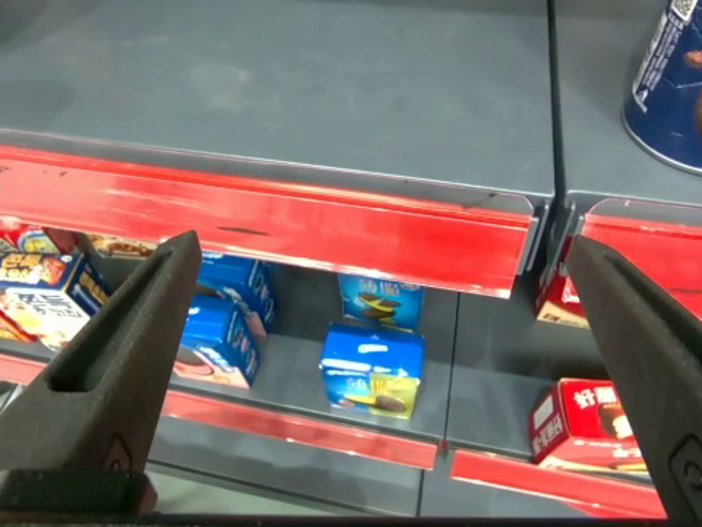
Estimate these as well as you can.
Prompt: I'd like the distance from the camera to the point at (407, 293). Answer in cm. Format: JSON
Response: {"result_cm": 51.9}

Prompt: How far apart, point to point, are the point at (655, 423) and the point at (595, 473)? Answer in cm. Format: JSON
Response: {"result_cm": 48.2}

Prompt: Distance of the point at (595, 473) from the lens? Answer in cm. Format: JSON
Response: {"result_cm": 48.8}

Prompt: I'd like the distance from the camera to the point at (402, 176). Answer in cm. Format: JSON
Response: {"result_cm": 20.1}

Prompt: Does the gap between the lens and the point at (666, 221) exceed 30 centimetres? Format: JSON
Response: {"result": false}

